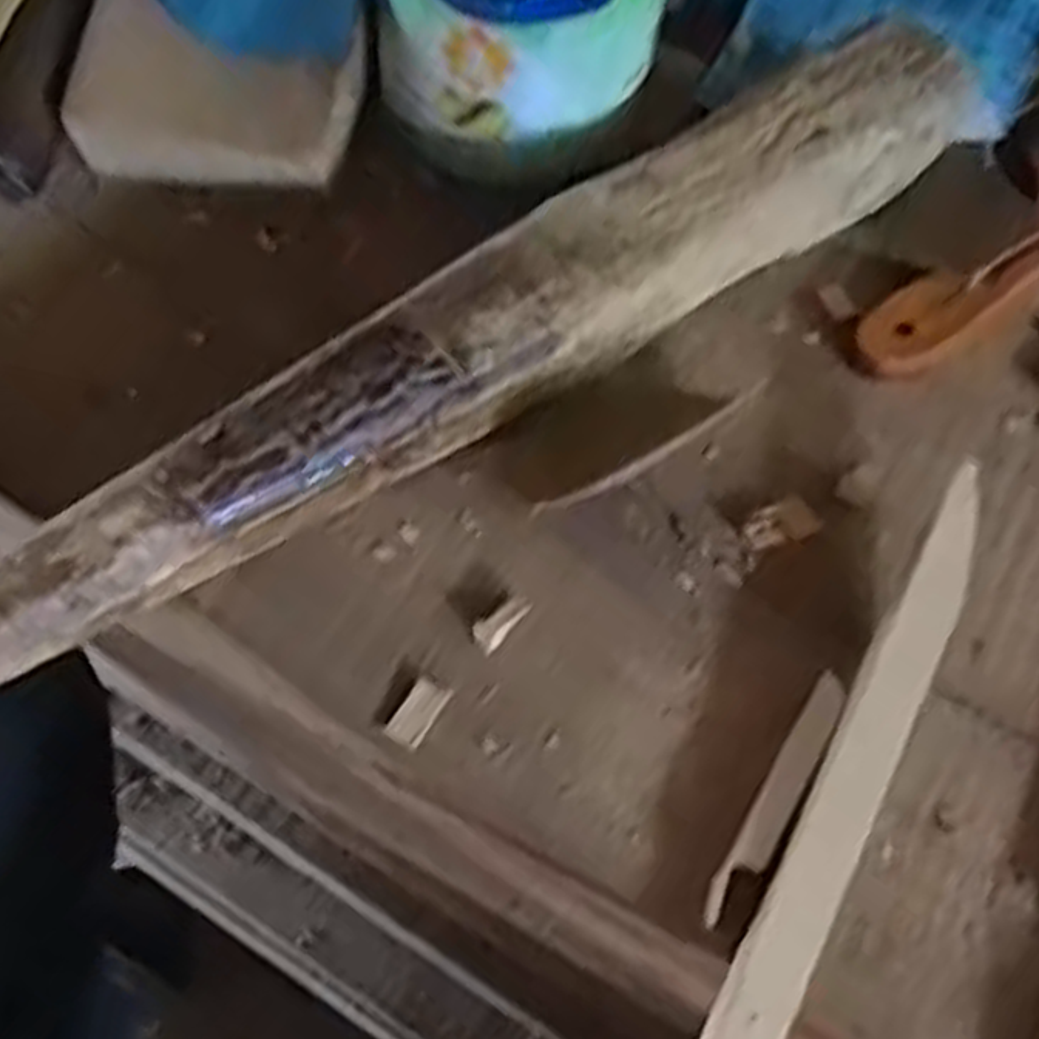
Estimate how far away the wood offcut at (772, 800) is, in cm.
34.3
